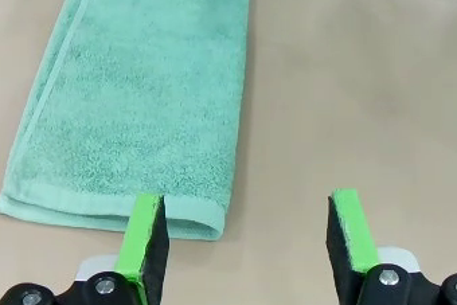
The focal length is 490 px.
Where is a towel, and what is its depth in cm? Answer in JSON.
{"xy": [131, 114], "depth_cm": 38.5}
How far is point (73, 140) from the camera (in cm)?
36.6
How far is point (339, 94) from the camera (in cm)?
42.3
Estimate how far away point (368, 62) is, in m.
0.450
